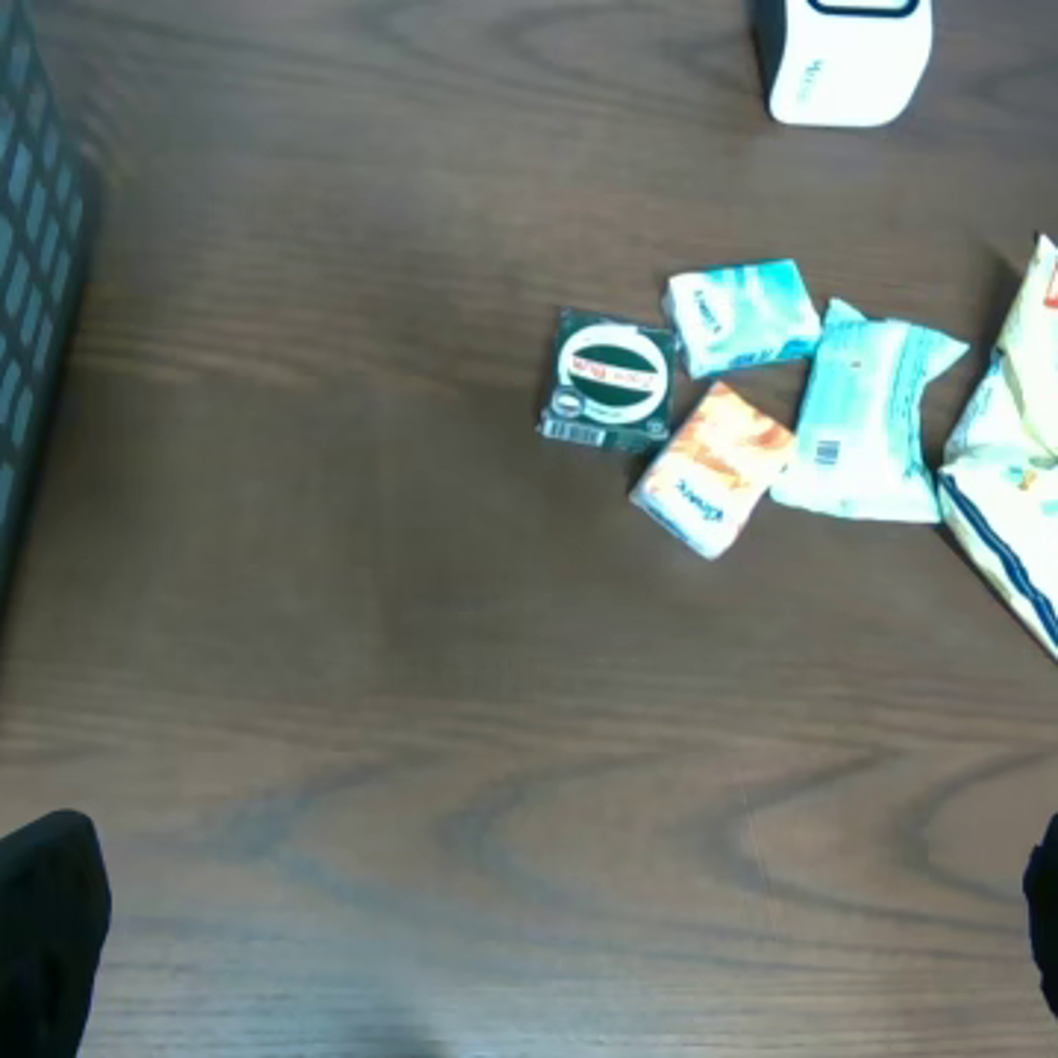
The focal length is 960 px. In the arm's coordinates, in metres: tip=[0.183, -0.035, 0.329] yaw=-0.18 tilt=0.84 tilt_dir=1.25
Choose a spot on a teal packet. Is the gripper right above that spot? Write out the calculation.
Teal packet: at (739, 307)
Spot straight below the gripper: (438, 893)
Error right in the picture ~ 0.139 m
Error up in the picture ~ 0.287 m
Picture right, in the arm's axes = (cos(yaw), sin(yaw)) = (cos(-0.18), sin(-0.18)) = (0.984, -0.179)
Picture up, in the arm's axes = (-sin(yaw), cos(yaw)) = (0.179, 0.984)
Move = error right * picture right + error up * picture up = 0.139 * (0.984, -0.179) + 0.287 * (0.179, 0.984) = (0.188, 0.258) m
Goal = tip + move = (0.183, -0.035) + (0.188, 0.258) = (0.371, 0.223) m
Distance to move = sqrt(0.188**2 + 0.258**2) = 0.319 m
Lined up (within 0.02 m)? 0.319 >= 0.02, so no
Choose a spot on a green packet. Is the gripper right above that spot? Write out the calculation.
Green packet: at (606, 407)
Spot straight below the gripper: (438, 893)
Error right in the picture ~ 0.070 m
Error up in the picture ~ 0.227 m
Picture right, in the arm's axes = (cos(yaw), sin(yaw)) = (cos(-0.18), sin(-0.18)) = (0.984, -0.179)
Picture up, in the arm's axes = (-sin(yaw), cos(yaw)) = (0.179, 0.984)
Move = error right * picture right + error up * picture up = 0.070 * (0.984, -0.179) + 0.227 * (0.179, 0.984) = (0.110, 0.211) m
Goal = tip + move = (0.183, -0.035) + (0.110, 0.211) = (0.293, 0.176) m
Distance to move = sqrt(0.110**2 + 0.211**2) = 0.238 m
Lined up (within 0.02 m)? 0.238 >= 0.02, so no
